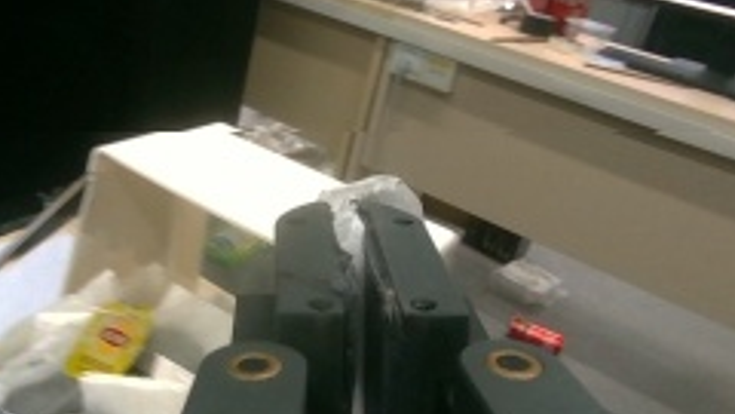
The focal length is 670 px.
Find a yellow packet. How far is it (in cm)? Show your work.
Pixel: (117, 329)
Opposite edges: (82, 329), (137, 356)
Size in pixels = sqrt((137 - 82)^2 + (356 - 329)^2) = 61 px
True size ≈ 2.3 cm
Depth = focal length * true size / size in pixels = 670 * 2.3 / 61 = 25.3 cm
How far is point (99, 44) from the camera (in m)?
1.163
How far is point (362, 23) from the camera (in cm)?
167.1
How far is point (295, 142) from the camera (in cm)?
188.6
